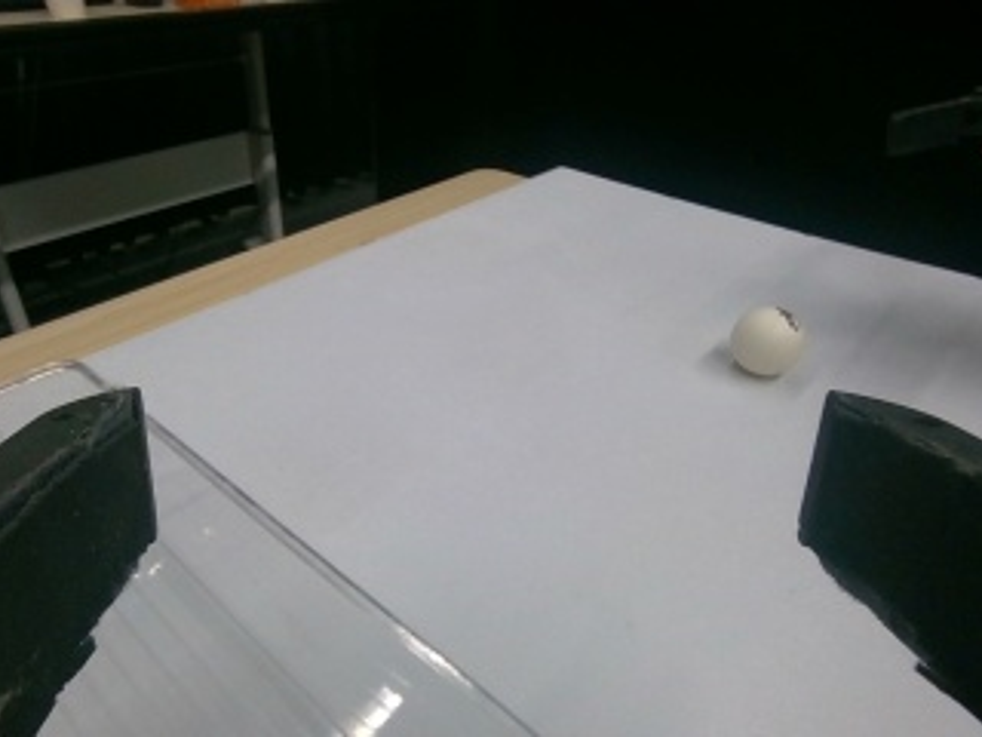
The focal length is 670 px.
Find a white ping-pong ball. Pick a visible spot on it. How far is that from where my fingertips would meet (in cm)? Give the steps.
Where the fingertips would meet: pixel (474, 413), depth ≈ 11.4 cm
White ping-pong ball: pixel (768, 339), depth ≈ 37.7 cm
Ahead = object depth - fingertip depth = 37.7 - 11.4 = 26.3 cm
Right of the fingertips ≈ 19.0 cm
Down from the fingertips ≈ -2.4 cm
Distance = √(ahead² + right² + down²) = √(26.3² + 19.0² + (-2.4)²) = 32.5 cm
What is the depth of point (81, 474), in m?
0.071
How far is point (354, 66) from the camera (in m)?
2.255
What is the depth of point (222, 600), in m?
0.266
